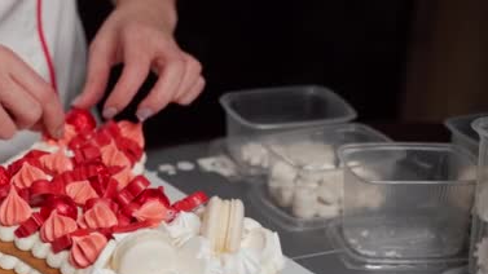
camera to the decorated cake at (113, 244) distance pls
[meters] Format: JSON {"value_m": 1.22}
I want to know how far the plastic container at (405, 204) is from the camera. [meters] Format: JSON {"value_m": 1.36}
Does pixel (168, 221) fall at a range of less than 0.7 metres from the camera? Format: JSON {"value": false}
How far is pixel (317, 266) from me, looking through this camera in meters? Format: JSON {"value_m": 1.35}
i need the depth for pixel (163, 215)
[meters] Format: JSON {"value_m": 1.27}
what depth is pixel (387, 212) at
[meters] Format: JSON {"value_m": 1.37}
